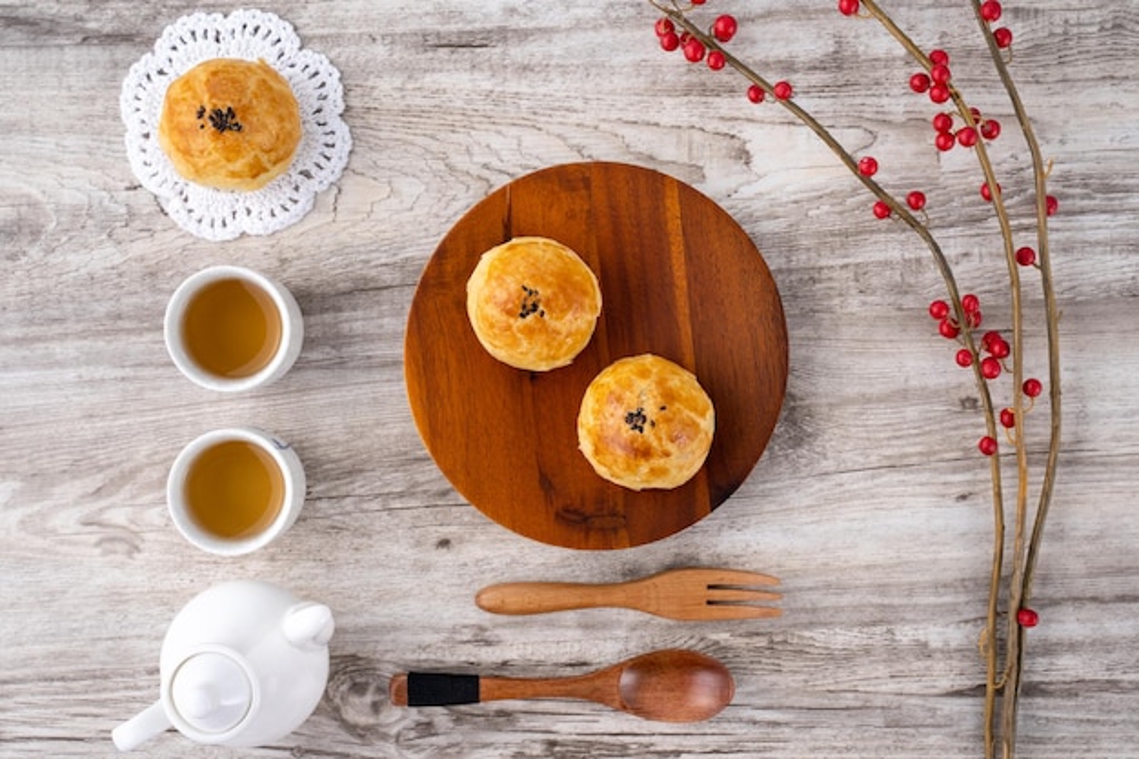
- What depth does the camera see the white paper doily at in cm? Round it. Return JSON.
- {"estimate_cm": 79}
- What is the distance between the camera and the wooden fork in cm? Round it. Return JSON.
- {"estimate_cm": 77}
- How far away from the viewer does the wooden spoon sit in cm? Round it. Return JSON.
- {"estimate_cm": 76}
- what depth is the white ceramic teapot at
Answer in cm. Round it. Return JSON.
- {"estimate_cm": 69}
- what depth is the white teacup at pixel (233, 328) at
Answer in cm. Round it. Return JSON.
- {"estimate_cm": 76}
- The golden mooncake pastry at pixel (230, 124) is how far from the camera in cm? Round it. Return JSON.
- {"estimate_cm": 74}
- In the actual world, the white ceramic teapot at pixel (237, 668) is how far from the golden mooncake pastry at pixel (230, 124) in cm? Round it. Return JSON.
- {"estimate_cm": 25}
